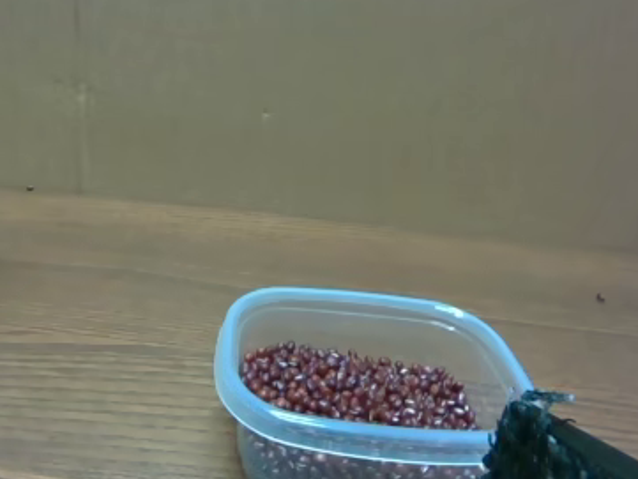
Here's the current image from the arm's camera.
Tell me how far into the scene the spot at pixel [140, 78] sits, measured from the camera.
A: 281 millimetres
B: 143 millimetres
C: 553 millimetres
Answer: C
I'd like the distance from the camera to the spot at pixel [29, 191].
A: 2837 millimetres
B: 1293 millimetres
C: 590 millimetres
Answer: C
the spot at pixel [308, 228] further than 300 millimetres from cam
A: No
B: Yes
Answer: B
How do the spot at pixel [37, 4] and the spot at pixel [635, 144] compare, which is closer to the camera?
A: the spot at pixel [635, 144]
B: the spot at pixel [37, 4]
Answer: B
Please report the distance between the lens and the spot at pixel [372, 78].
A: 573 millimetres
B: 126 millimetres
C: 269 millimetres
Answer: A
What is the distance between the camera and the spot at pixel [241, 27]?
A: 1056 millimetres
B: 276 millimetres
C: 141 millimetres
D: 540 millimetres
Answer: D
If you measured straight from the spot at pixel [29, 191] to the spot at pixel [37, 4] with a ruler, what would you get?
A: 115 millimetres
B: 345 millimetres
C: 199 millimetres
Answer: C
